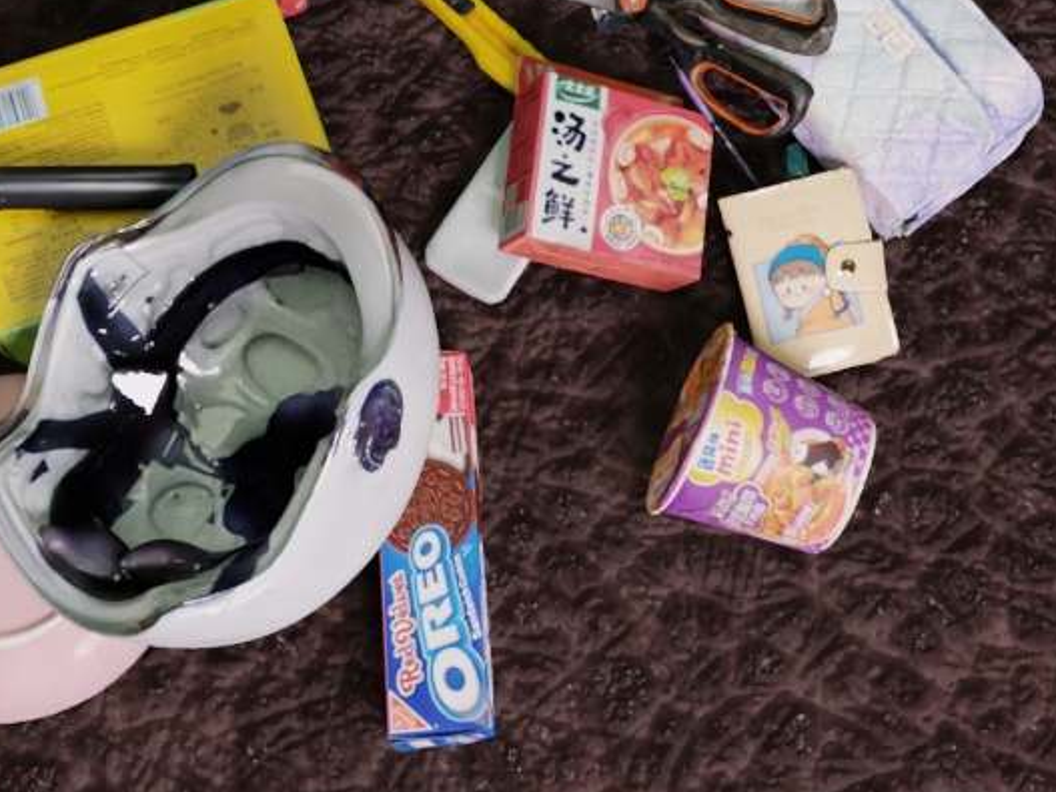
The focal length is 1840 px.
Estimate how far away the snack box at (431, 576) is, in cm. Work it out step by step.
Edge pixels: (444, 350), (466, 744)
True size ≈ 21.6 cm
Apparent size = sqrt((466 - 444)^2 + (744 - 350)^2) = 395 px
Depth = focal length * true size / apparent size = 1840 * 21.6 / 395 = 100.6 cm
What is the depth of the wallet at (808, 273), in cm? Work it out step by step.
Edge pixels: (789, 180), (837, 372)
True size ≈ 11.5 cm
Apparent size = sqrt((837 - 789)^2 + (372 - 180)^2) = 198 px
Depth = focal length * true size / apparent size = 1840 * 11.5 / 198 = 106.9 cm
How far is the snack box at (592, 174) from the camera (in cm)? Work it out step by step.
Edge pixels: (621, 81), (595, 277)
True size ≈ 11.5 cm
Apparent size = sqrt((621 - 595)^2 + (277 - 81)^2) = 198 px
Depth = focal length * true size / apparent size = 1840 * 11.5 / 198 = 106.9 cm
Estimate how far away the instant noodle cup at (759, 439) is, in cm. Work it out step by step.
Edge pixels: (673, 410), (865, 487)
True size ≈ 11.4 cm
Apparent size = sqrt((865 - 673)^2 + (487 - 410)^2) = 207 px
Depth = focal length * true size / apparent size = 1840 * 11.4 / 207 = 101.3 cm
